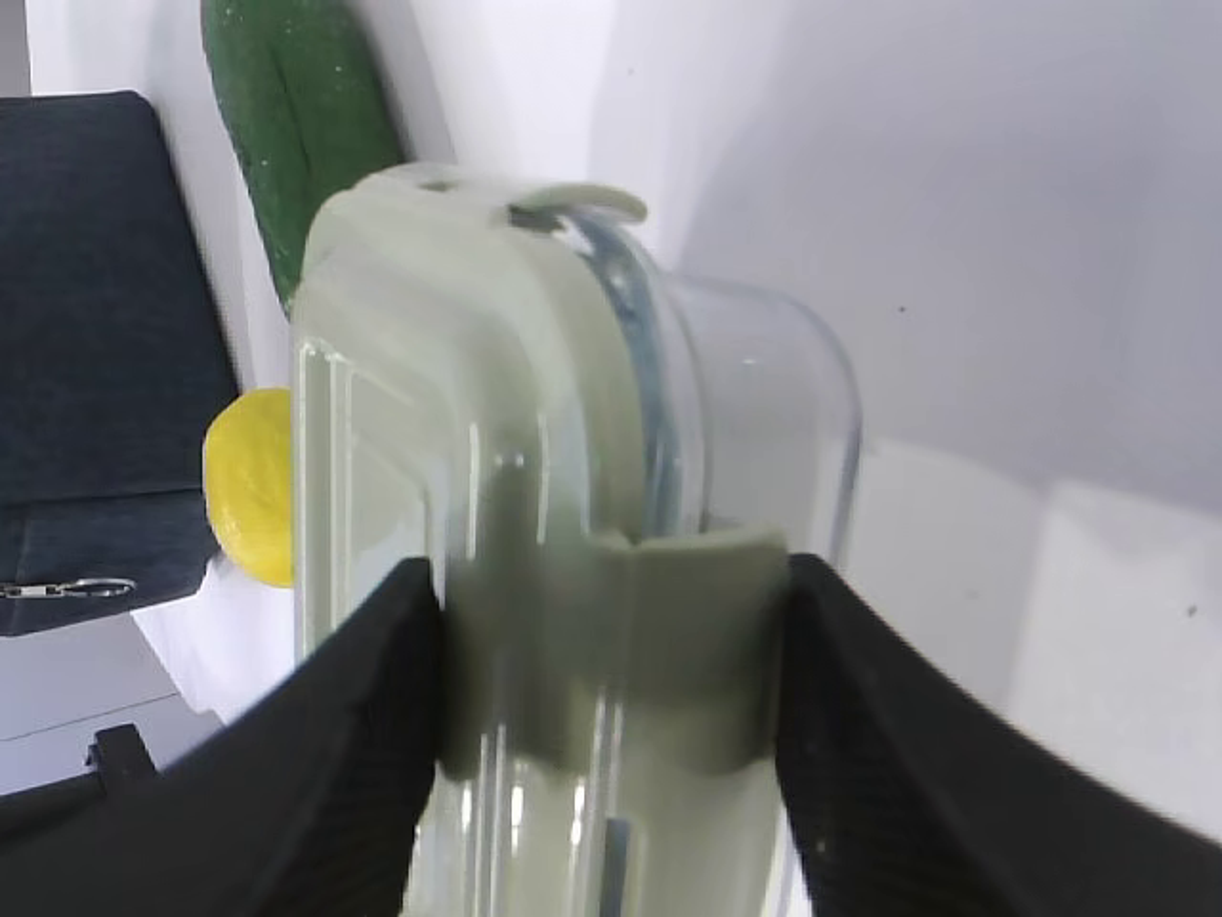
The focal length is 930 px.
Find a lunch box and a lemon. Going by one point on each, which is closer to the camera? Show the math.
Lunch box: pixel (518, 478), depth ≈ 9.4 cm
Lemon: pixel (256, 486), depth ≈ 29.8 cm
Depths: 9.4 < 29.8
Closer to the camera: lunch box
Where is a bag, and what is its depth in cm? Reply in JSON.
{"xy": [96, 342], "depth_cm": 38.8}
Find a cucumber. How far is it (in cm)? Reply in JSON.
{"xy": [308, 117], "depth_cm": 24.7}
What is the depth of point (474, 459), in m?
0.097
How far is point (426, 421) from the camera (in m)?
0.111
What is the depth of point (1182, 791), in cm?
12.1
